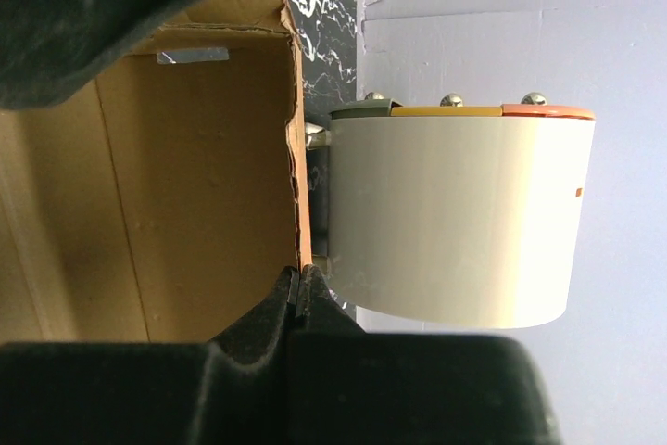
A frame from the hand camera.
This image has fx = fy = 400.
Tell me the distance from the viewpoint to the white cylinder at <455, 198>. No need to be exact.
~301mm

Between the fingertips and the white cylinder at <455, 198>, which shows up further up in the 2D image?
The white cylinder at <455, 198>

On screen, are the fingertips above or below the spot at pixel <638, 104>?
Below

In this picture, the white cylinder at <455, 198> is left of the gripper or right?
Right

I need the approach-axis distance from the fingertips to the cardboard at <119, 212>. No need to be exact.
~41mm

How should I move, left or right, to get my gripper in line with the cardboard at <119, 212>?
Left

